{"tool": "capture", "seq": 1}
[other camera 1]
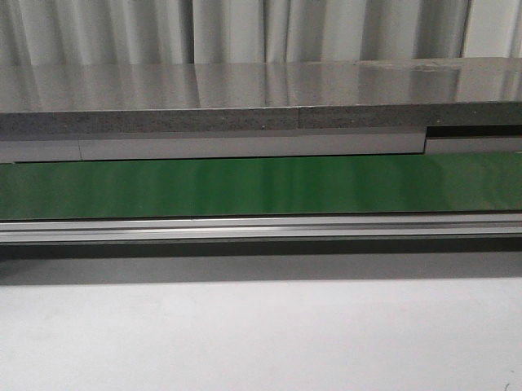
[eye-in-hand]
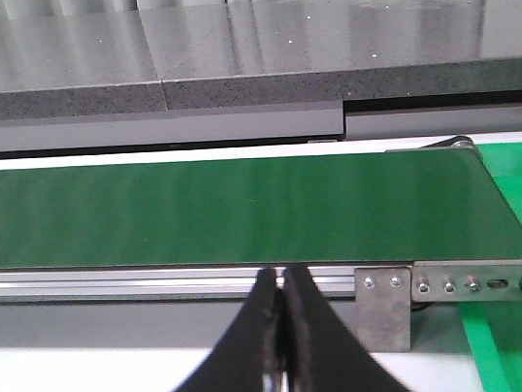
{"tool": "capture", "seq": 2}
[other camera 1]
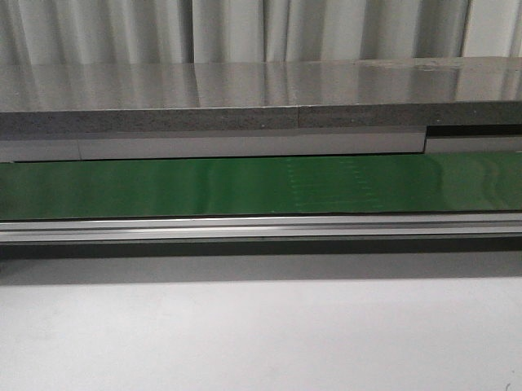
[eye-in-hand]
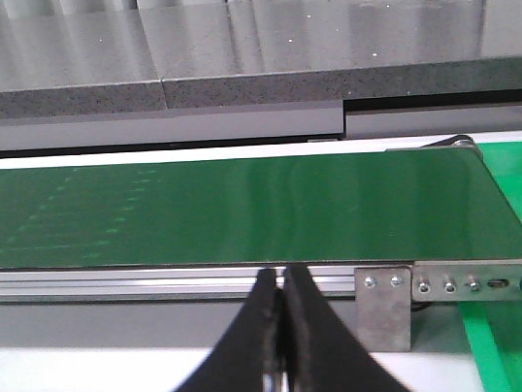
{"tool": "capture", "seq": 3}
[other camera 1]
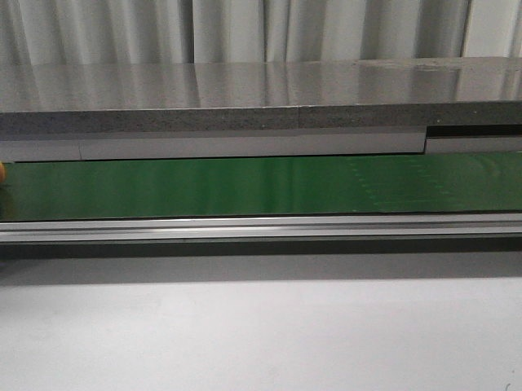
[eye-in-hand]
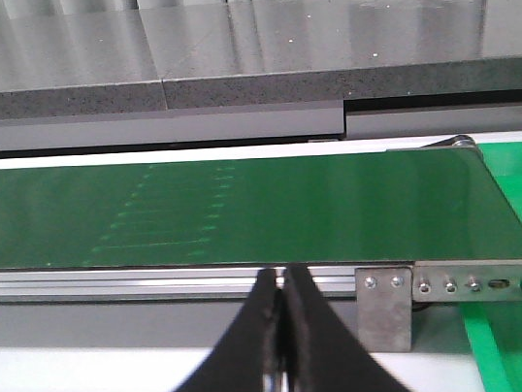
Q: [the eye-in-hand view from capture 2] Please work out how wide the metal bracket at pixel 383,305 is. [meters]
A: 0.033
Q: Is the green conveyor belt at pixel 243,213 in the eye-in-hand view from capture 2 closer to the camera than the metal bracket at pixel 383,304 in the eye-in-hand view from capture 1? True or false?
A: False
